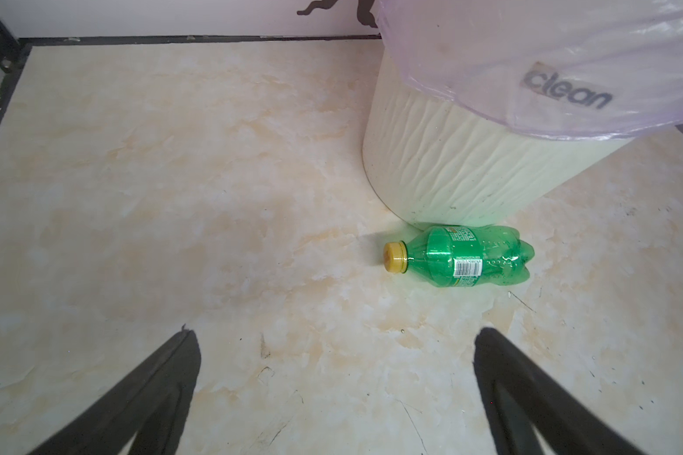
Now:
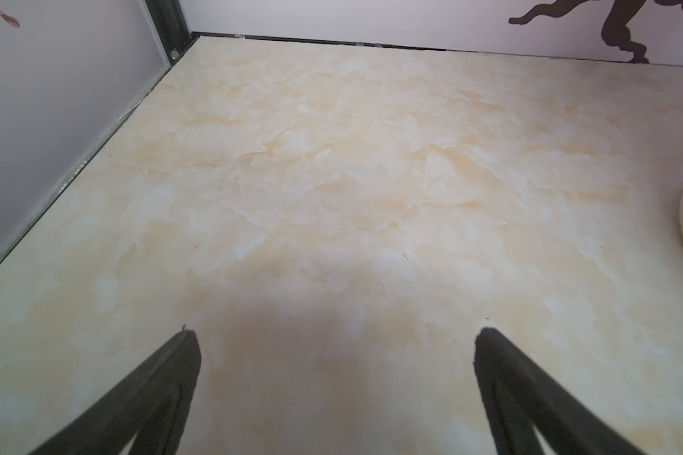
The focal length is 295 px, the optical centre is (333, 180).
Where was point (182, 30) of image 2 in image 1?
[7, 38]
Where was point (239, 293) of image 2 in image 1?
[129, 233]
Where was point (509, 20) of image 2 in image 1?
[297, 13]
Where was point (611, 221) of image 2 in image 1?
[333, 148]
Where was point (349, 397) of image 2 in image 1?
[198, 259]
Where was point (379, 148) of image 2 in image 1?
[208, 128]
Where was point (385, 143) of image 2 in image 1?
[211, 124]
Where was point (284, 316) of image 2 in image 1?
[159, 237]
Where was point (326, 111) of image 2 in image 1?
[167, 107]
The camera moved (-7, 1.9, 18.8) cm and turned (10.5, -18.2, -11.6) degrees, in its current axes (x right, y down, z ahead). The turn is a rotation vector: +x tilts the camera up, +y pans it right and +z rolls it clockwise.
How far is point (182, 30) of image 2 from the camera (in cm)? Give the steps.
In image 1: (7, 38)
Lens distortion: small, but non-square pixels can throw off triangulation
Estimated depth ≈ 41.7 cm
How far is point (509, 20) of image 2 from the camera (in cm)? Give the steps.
In image 1: (297, 13)
Lens distortion: small, but non-square pixels can throw off triangulation
Estimated depth ≈ 38.7 cm
